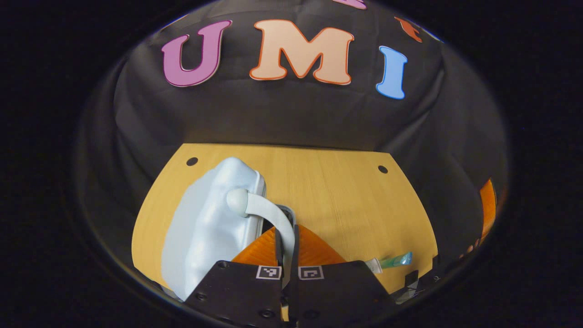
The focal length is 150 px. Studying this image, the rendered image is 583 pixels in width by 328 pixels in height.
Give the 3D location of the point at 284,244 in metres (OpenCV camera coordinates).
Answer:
(-0.005, 0.074, 0.104)

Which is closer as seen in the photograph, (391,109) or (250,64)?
(250,64)

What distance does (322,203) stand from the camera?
1.287ft

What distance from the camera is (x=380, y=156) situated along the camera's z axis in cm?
58.6

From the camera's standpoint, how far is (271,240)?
100 millimetres

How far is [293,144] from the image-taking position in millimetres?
543

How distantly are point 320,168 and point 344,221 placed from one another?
0.22 m

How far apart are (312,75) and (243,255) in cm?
44.9

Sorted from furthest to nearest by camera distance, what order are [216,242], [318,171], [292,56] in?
[318,171] > [292,56] > [216,242]

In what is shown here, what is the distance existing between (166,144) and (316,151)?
653mm

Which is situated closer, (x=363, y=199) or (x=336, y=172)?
(x=363, y=199)

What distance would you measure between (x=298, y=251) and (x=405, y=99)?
0.64 m

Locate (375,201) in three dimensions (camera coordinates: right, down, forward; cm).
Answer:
(27.3, 12.8, 40.3)

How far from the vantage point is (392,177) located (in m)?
0.49

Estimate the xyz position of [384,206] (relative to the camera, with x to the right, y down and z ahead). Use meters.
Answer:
(0.303, 0.149, 0.386)

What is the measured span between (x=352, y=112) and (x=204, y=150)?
569 mm

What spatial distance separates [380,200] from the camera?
1.324ft

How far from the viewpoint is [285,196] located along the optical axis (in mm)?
404

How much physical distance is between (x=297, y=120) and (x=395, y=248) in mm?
550

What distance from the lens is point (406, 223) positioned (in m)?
0.33

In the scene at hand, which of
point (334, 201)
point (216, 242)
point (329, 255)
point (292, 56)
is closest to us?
point (329, 255)

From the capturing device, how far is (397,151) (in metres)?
0.56

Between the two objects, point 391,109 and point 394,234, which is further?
point 391,109
